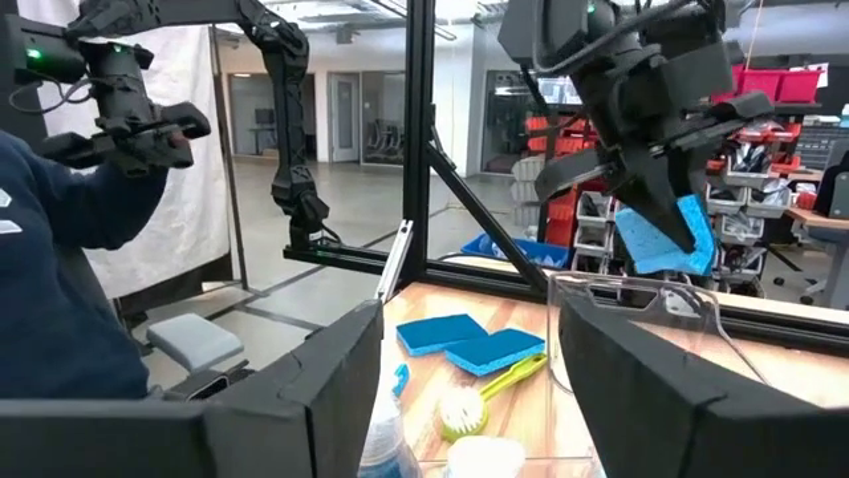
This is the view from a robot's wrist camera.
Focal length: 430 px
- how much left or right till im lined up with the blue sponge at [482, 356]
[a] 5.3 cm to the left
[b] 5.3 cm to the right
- b
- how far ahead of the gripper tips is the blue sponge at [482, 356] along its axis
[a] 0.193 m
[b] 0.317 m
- b
